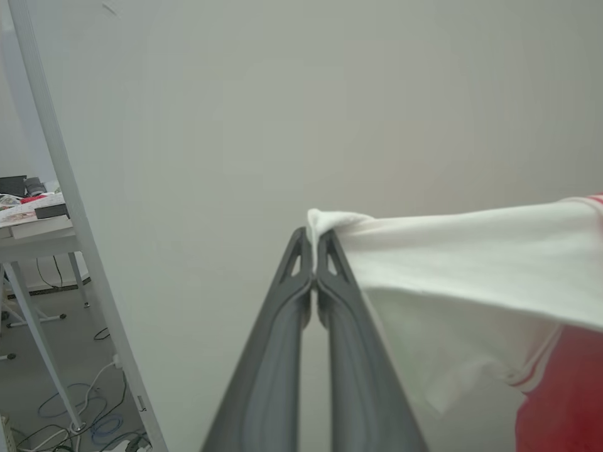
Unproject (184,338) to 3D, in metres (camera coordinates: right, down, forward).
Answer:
(-0.187, 0.179, 0.491)

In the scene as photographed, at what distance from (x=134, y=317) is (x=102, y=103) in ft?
1.046

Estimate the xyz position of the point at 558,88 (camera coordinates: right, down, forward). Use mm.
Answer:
(338, -181, 384)

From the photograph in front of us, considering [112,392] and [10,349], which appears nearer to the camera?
[112,392]

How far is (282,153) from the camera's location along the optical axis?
0.400 meters

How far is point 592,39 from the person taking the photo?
367mm

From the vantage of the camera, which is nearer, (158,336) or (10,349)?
(158,336)

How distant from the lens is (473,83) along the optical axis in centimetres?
38.1

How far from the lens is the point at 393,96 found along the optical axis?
38.3cm

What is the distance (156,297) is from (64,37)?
36.5cm

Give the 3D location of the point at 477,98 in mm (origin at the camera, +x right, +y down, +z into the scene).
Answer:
(227, -165, 386)

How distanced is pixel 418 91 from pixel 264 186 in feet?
0.764

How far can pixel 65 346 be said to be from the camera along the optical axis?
5.419 ft

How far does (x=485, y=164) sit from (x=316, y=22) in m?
0.285

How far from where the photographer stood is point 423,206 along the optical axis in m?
0.420

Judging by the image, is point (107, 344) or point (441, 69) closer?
point (441, 69)

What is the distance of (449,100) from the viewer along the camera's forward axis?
38.6 cm

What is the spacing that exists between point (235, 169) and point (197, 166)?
0.050 meters

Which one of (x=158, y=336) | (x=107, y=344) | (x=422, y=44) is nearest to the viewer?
(x=422, y=44)

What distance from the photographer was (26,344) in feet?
5.634

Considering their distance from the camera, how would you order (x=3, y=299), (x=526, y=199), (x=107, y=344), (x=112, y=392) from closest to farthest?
(x=526, y=199) → (x=112, y=392) → (x=107, y=344) → (x=3, y=299)

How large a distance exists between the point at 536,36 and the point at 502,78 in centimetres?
6.6

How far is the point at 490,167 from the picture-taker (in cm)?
40.9
